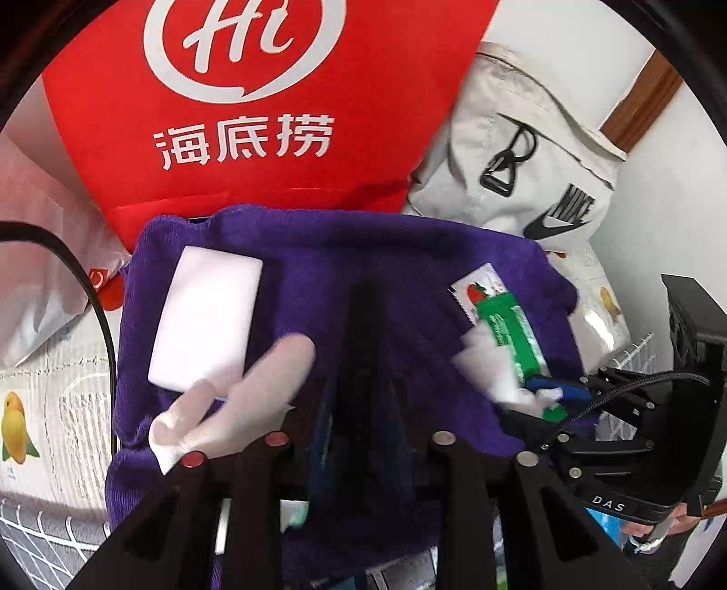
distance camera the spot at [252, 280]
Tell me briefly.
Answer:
Estimated at 14.8 cm.
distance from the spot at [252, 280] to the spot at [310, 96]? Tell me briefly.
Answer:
Just about 10.3 cm.
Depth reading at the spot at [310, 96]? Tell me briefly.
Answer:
The camera is 10.0 cm from the spot at [310, 96].
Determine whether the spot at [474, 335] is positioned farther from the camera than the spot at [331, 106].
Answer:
Yes
